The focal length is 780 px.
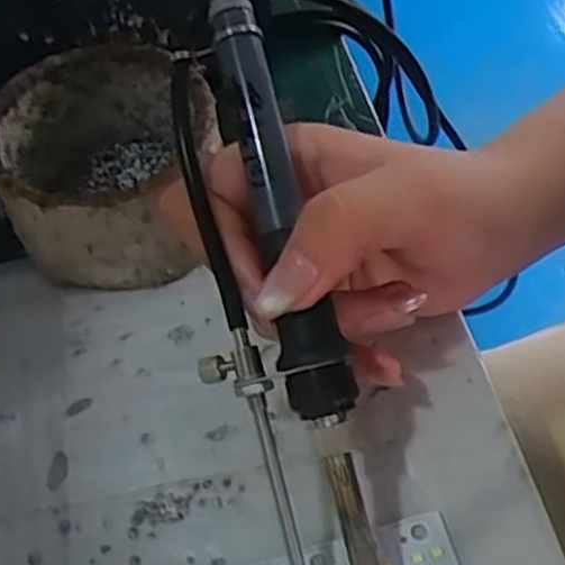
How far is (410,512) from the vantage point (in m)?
0.238

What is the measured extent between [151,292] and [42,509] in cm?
8.6

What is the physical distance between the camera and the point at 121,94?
0.319 m

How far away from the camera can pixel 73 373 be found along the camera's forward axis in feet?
0.902

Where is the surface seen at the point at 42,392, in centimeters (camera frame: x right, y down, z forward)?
(-8.3, 3.8, 27.1)

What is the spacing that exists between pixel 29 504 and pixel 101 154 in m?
0.148

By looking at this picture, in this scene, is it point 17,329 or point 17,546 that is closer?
point 17,546

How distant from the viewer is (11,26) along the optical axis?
0.309 m

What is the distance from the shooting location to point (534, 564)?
0.227m

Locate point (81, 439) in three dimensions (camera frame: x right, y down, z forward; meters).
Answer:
(-0.066, 0.052, 0.259)

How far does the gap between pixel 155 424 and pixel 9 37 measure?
164mm

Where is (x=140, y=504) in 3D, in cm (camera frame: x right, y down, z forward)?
(-4.5, 7.0, 24.6)

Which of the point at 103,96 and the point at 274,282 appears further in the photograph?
the point at 103,96

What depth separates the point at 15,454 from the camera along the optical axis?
0.843ft

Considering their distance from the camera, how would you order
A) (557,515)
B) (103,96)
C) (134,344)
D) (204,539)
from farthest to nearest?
(557,515), (103,96), (134,344), (204,539)

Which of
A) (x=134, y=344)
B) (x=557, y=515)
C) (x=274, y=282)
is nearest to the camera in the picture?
(x=274, y=282)

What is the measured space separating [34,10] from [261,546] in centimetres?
21.5

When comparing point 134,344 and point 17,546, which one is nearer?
point 17,546

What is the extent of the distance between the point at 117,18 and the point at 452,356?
0.608 ft

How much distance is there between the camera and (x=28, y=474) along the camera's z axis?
25.3 cm

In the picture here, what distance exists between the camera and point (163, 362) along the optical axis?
0.276m

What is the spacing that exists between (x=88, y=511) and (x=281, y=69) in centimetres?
20.9

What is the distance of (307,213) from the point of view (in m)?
0.203
